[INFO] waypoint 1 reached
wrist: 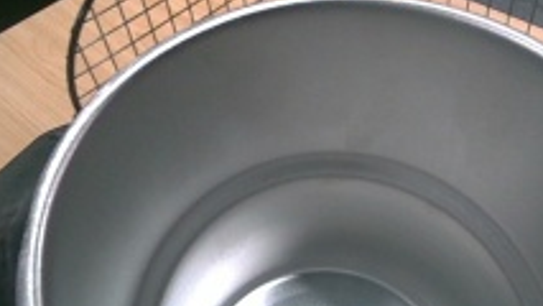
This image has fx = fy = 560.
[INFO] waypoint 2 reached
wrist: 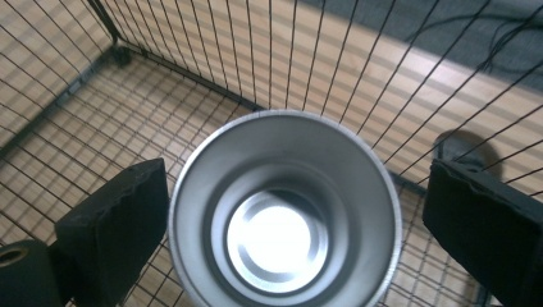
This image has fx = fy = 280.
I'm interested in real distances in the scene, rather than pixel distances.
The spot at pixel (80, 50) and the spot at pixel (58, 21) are 0.070 m apart.
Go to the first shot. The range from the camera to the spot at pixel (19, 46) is 0.480 m.
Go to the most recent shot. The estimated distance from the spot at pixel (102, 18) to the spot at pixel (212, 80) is 0.097 m.
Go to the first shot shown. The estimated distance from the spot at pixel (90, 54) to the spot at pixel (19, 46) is 0.071 m.
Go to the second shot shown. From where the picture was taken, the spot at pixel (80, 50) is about 0.223 m away.
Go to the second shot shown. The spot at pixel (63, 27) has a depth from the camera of 0.254 m.
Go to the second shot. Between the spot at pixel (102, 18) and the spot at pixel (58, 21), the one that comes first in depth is the spot at pixel (102, 18).
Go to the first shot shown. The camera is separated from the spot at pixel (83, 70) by 0.451 m.
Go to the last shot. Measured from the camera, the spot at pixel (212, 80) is 0.226 m away.
